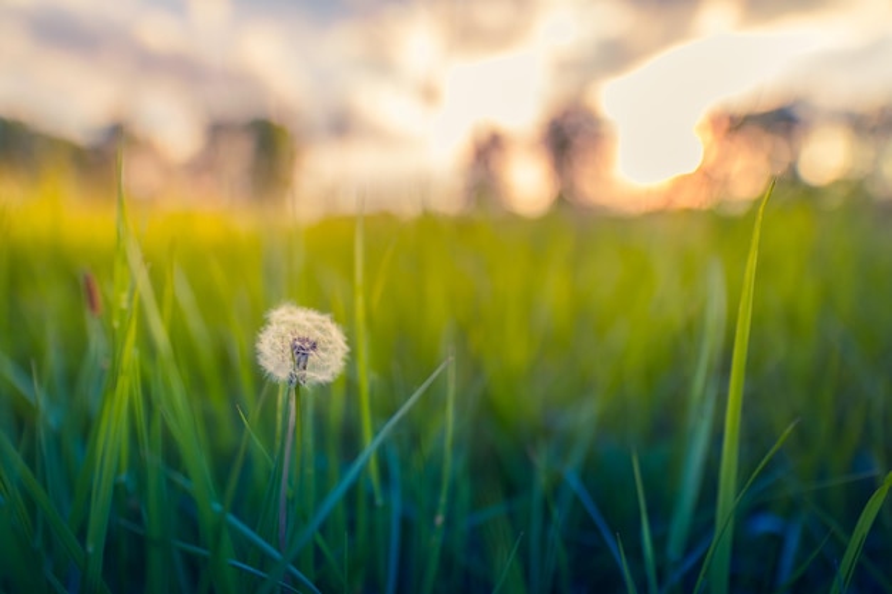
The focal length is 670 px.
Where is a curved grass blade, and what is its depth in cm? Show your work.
Location: (698, 413)
Edges: (676, 561), (718, 262)
Size in the image = √((718 - 676)² + (561 - 262)²) = 302 px
Actual size ≈ 17.8 cm
Distance = focal length · actual size / size in the image = 670 · 17.8 / 302 = 39.5 cm
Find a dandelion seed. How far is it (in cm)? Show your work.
Location: (301, 346)
Edges: (260, 334), (344, 361)
Size in the image = √((344 - 260)² + (361 - 334)²) = 88 px
Actual size ≈ 3.8 cm
Distance = focal length · actual size / size in the image = 670 · 3.8 / 88 = 28.9 cm
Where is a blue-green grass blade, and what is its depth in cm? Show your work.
Location: (594, 514)
Edges: (567, 470), (621, 569)
Size in the image = √((621 - 567)² + (569 - 470)²) = 113 px
Actual size ≈ 6.7 cm
Distance = focal length · actual size / size in the image = 670 · 6.7 / 113 = 39.7 cm
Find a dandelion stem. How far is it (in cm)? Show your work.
Location: (287, 465)
Edges: (281, 551), (295, 383)
Size in the image = √((295 - 281)² + (551 - 383)²) = 169 px
Actual size ≈ 7.0 cm
Distance = focal length · actual size / size in the image = 670 · 7.0 / 169 = 27.8 cm
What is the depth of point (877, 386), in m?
0.562
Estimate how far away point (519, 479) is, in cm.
47.1
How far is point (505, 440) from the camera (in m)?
0.505
